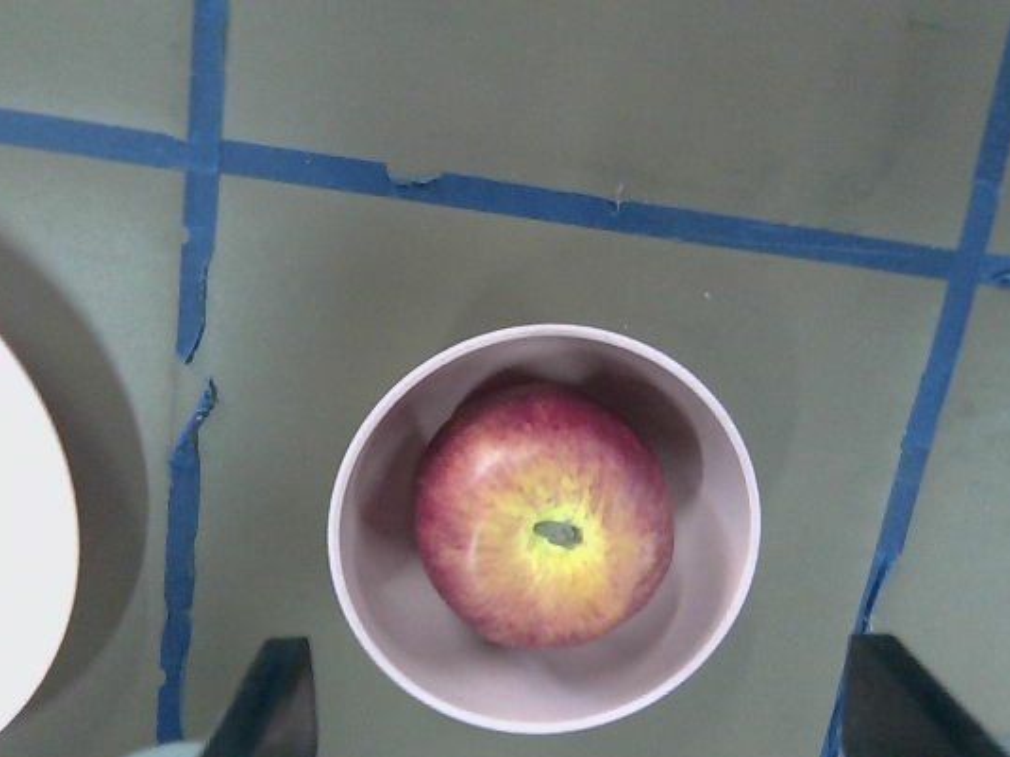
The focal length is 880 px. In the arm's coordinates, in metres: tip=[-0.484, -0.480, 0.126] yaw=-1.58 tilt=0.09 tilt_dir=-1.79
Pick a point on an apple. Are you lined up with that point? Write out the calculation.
Apple: at (544, 510)
Where the gripper would land: (538, 538)
Offset right in the picture: about 0.002 m
Offset up in the picture: about 0.008 m
Picture right, in the arm's axes = (cos(yaw), sin(yaw)) = (cos(-1.58), sin(-1.58)) = (-0.009, -1.000)
Picture up, in the arm's axes = (-sin(yaw), cos(yaw)) = (1.000, -0.009)
Move = offset right * picture right + offset up * picture up = 0.002 * (-0.009, -1.000) + 0.008 * (1.000, -0.009) = (0.008, -0.002) m
Target = tip + move = (-0.484, -0.480) + (0.008, -0.002) = (-0.476, -0.482) m
Distance to move = sqrt(0.008^2 + (-0.002)^2) = 0.008 m
Lined up (within 0.02 m)? 0.008 < 0.02, so yes
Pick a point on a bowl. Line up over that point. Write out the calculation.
Bowl: at (516, 689)
Where the gripper would land: (538, 538)
Offset right in the picture: about -0.004 m
Offset up in the picture: about -0.057 m
Picture right, in the arm's axes = (cos(yaw), sin(yaw)) = (cos(-1.58), sin(-1.58)) = (-0.009, -1.000)
Picture up, in the arm's axes = (-sin(yaw), cos(yaw)) = (1.000, -0.009)
Move = offset right * picture right + offset up * picture up = -0.004 * (-0.009, -1.000) + (-0.057) * (1.000, -0.009) = (-0.057, 0.005) m
Target = tip + move = (-0.484, -0.480) + (-0.057, 0.005) = (-0.541, -0.475) m
Distance to move = sqrt((-0.057)^2 + 0.005^2) = 0.057 m
Lined up before moving (within 0.02 m)? 0.057 >= 0.02, so no
